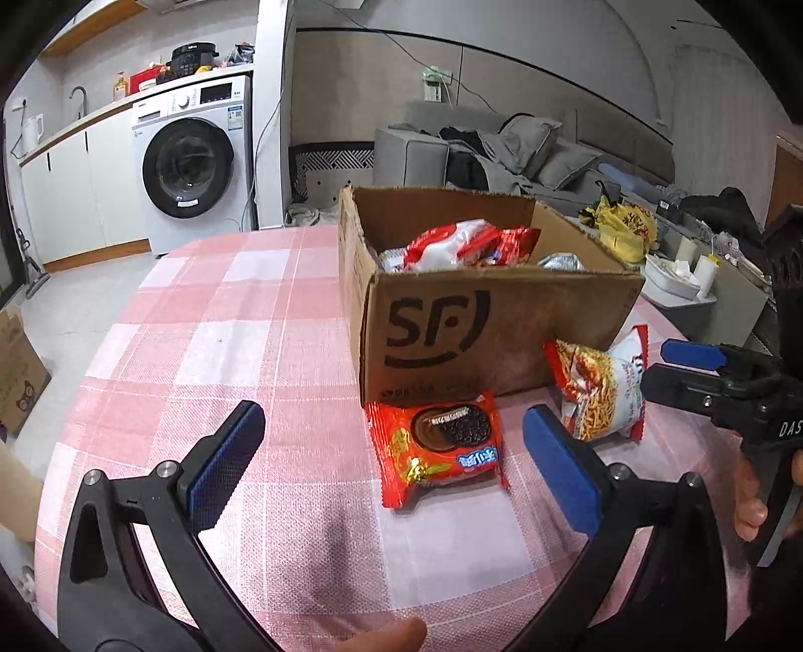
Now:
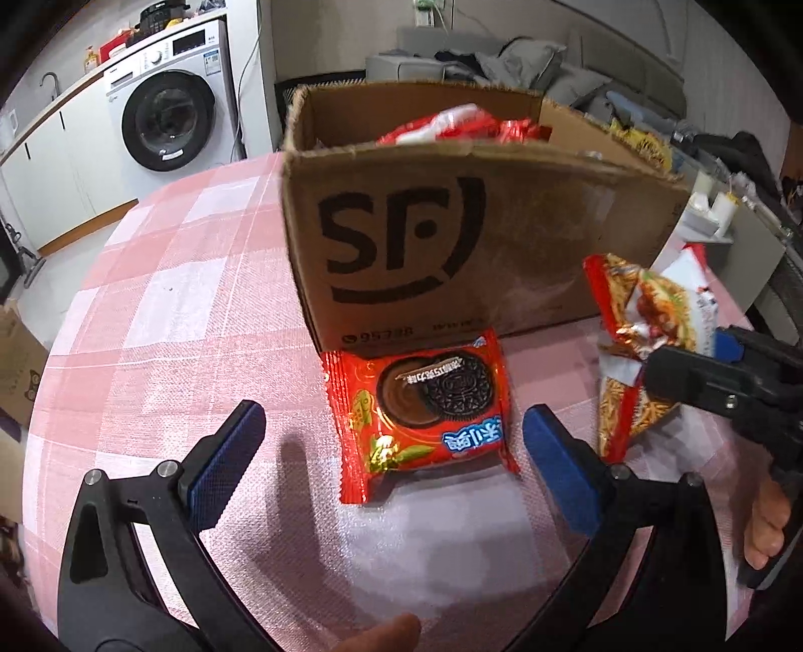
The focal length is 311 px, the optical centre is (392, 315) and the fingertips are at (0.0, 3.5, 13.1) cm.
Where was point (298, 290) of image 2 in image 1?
[361, 356]
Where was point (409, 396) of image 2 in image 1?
[433, 432]
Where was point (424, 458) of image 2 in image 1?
[445, 472]
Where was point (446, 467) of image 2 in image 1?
[456, 483]
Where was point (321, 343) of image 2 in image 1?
[366, 396]
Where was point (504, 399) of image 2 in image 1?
[497, 437]
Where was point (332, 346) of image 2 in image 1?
[374, 398]
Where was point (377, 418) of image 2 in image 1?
[412, 445]
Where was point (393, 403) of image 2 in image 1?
[422, 436]
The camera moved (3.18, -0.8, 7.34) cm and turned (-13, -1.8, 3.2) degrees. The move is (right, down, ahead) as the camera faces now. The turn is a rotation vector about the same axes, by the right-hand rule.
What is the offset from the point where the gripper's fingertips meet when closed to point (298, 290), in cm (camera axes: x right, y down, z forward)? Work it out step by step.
In image 1: (361, 356)
Lens distortion: small
Without the rotation = (361, 356) rotated by (13, 1.8, -3.2) degrees = (371, 287)
Shift in x = 371 - 298 = 73 px
Pixels from centre = 371 - 392 = -21 px
Depth = (focal length * move right - pixels from centre * move ahead) / shift = (311 * 3.18 - (-21) * 7.34) / 73 = (988.98 - (-154.14)) / 73 = 1143.12 / 73 = 15.7 cm
Right of the camera: about -4.9 cm
Down from the camera: about -1.3 cm
Offset = (right, down, depth) - fingertips = (-4.9, -1.3, 15.7) - (0.0, 3.5, 13.1) = (-4.9, -4.8, 2.6) cm
Between the fingers? no
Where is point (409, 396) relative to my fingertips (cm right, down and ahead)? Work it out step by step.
In image 1: (433, 432)
Lens distortion: too large to triangulate
Depth: about 15.6 cm
Right of the camera = (x - centre x) * depth / focal length = (409 - 392) * 15.6 / 311 = 0.9 cm
Down from the camera = (y - centre y) * depth / focal length = (396 - 315) * 15.6 / 311 = 4.1 cm
Offset = (right, down, depth) - fingertips = (0.9, 4.1, 15.6) - (0.0, 3.5, 13.1) = (0.9, 0.6, 2.5) cm
Between the fingers? no
